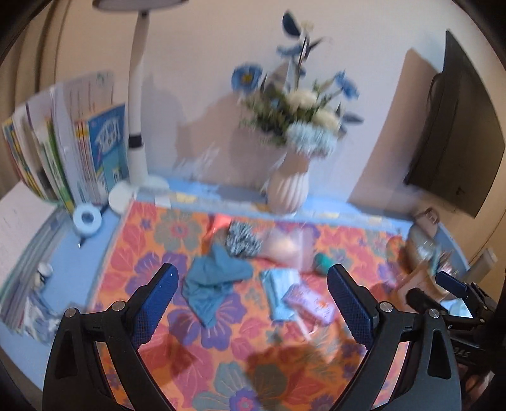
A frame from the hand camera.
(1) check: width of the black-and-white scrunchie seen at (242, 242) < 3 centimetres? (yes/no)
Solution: no
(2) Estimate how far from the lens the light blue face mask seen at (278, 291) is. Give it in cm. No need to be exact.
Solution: 28 centimetres
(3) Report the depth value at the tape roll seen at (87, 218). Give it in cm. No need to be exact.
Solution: 29 centimetres
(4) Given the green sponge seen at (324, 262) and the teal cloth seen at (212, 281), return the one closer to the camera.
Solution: the teal cloth
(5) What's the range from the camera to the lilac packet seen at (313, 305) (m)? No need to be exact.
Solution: 0.25 metres
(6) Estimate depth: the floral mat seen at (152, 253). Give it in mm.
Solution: 295 millimetres
